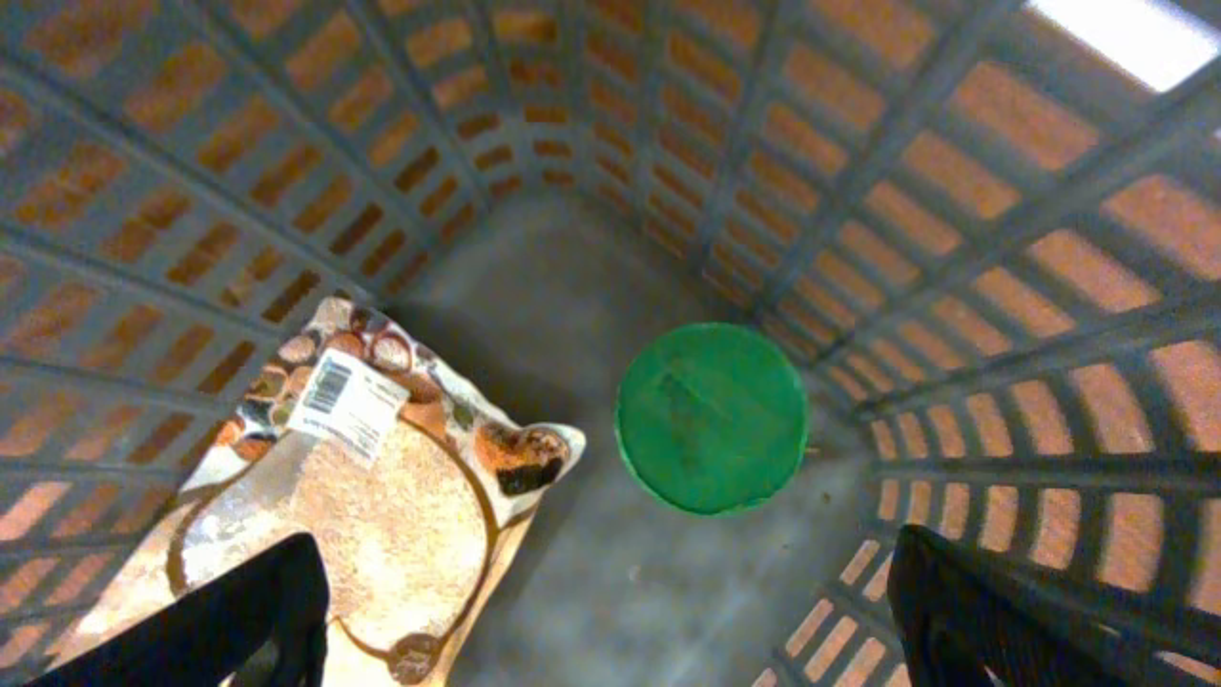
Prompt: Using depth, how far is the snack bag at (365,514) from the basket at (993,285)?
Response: It comes to 25.4 cm.

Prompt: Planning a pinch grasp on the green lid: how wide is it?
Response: That'd be about 6.5 cm.

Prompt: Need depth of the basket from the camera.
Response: Its depth is about 15.3 cm.

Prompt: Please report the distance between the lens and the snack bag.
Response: The depth is 27.4 cm.

